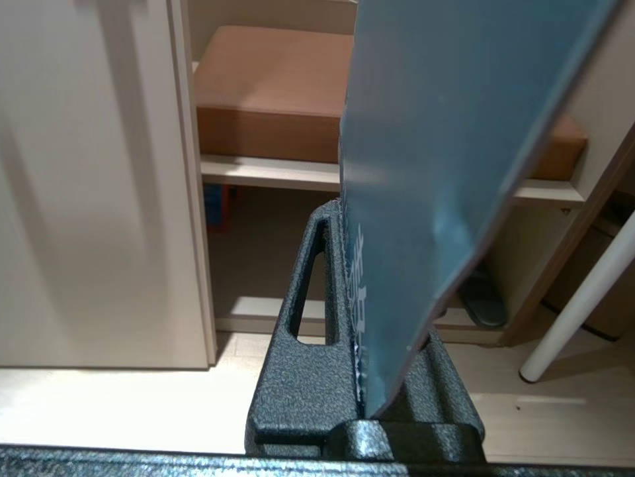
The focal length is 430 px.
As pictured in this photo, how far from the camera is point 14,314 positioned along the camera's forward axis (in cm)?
74.4

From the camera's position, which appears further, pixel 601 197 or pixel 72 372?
pixel 72 372

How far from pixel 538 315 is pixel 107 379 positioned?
102.2 cm

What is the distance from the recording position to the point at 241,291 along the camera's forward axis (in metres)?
0.999

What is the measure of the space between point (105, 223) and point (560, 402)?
3.201 feet

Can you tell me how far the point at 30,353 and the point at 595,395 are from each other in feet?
3.936

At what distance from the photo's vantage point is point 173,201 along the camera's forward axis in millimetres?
621

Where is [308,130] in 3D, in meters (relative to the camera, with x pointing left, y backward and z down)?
(0.016, -0.716, -0.181)

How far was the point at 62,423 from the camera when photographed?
0.783 metres

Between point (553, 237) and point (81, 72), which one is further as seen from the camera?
point (553, 237)

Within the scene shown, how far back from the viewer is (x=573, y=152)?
75.6cm

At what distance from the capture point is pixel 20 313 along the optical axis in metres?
0.745

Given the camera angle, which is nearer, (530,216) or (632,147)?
(632,147)

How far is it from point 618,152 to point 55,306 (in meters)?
0.980

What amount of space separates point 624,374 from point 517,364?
258 millimetres

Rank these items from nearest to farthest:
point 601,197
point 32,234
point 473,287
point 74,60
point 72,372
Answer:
point 74,60 < point 32,234 < point 601,197 < point 72,372 < point 473,287

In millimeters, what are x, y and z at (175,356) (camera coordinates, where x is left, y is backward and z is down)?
(291, -859, 240)

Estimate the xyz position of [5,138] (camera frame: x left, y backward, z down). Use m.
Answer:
(0.405, -0.535, -0.129)

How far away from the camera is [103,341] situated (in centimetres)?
81.2

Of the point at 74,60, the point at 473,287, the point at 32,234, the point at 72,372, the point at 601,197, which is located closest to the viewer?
the point at 74,60

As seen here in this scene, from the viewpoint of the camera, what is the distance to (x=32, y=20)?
1.487 ft

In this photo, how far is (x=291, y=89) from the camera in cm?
75.4

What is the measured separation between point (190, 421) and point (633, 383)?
3.246 feet
